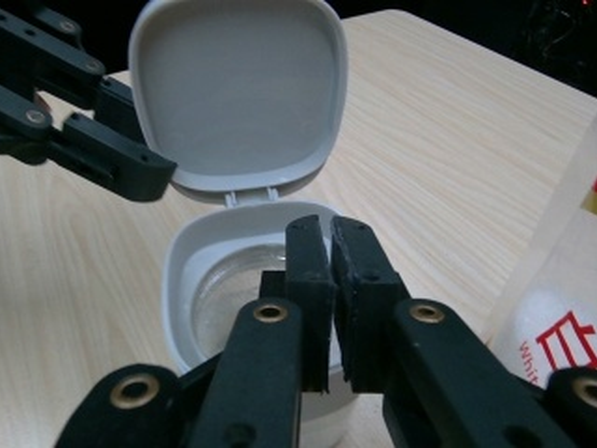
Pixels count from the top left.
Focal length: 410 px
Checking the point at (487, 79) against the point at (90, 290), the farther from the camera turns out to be the point at (487, 79).
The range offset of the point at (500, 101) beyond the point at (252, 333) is 371 mm.
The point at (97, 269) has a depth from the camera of 265 mm.
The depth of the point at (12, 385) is 211 mm.
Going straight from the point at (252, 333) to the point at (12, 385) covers 217 mm.
